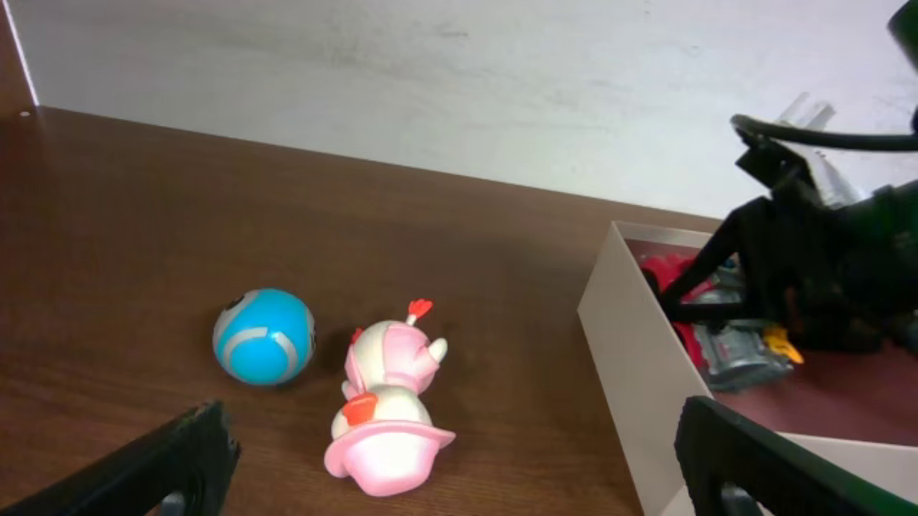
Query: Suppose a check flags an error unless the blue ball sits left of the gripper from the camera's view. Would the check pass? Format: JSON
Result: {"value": "yes"}
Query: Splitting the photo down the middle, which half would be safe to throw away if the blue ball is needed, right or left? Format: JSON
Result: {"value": "right"}
